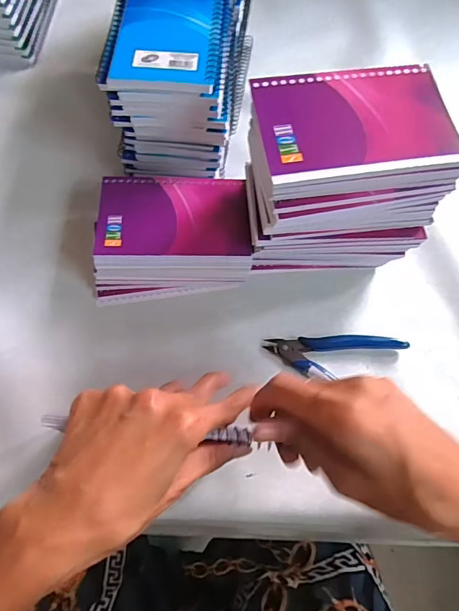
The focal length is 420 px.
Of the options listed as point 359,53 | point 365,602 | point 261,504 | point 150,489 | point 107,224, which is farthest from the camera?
point 359,53

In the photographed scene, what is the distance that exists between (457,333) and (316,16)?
0.438 meters

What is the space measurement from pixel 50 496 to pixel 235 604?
339mm

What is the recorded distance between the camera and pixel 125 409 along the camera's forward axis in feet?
0.751

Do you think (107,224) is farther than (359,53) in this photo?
No

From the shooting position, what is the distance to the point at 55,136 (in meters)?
0.440

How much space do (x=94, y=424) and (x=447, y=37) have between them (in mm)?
599

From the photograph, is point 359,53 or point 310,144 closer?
point 310,144

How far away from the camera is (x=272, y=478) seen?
32.5cm

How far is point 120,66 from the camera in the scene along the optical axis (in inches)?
12.75

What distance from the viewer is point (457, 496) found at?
0.205 metres

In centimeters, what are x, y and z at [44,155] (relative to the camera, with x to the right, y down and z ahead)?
(-19.4, -15.8, 43.4)

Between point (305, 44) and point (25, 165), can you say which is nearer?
point (25, 165)

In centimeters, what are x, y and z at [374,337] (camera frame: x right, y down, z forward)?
(12.6, 2.8, 37.4)

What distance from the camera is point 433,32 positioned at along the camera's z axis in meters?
0.526

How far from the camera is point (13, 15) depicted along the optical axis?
43.1 centimetres

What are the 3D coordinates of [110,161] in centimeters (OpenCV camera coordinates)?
(-12.4, -15.0, 43.2)

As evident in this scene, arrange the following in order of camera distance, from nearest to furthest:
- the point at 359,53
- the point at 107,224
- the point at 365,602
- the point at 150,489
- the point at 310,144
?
1. the point at 150,489
2. the point at 310,144
3. the point at 107,224
4. the point at 365,602
5. the point at 359,53

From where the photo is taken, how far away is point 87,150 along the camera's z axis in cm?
43.6

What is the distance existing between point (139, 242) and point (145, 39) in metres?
0.163

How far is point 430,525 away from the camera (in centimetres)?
20.6

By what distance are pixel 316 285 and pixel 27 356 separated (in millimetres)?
261

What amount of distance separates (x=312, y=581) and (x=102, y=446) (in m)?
0.313
